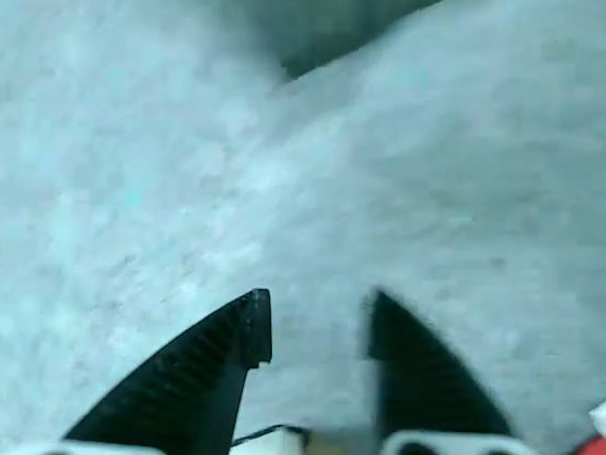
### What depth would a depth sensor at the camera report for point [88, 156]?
0.158 m.

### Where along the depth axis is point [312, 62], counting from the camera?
0.148 m.

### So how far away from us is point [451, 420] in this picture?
0.085 m.

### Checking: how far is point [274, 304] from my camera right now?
0.178 m.

